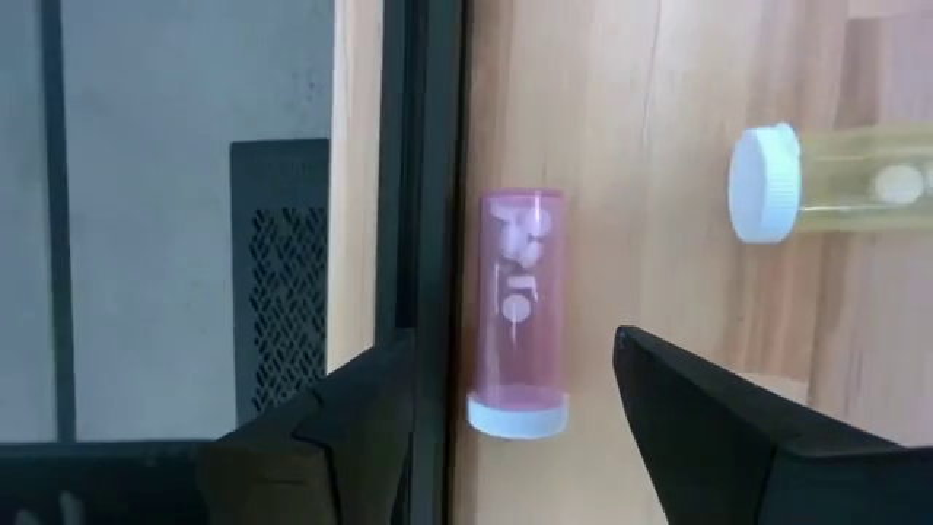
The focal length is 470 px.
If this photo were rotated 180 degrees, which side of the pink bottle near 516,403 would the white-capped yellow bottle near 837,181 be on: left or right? left
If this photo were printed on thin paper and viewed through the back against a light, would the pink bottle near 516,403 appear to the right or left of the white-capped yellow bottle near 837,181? right
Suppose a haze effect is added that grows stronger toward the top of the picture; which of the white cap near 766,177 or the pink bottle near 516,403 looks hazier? the white cap
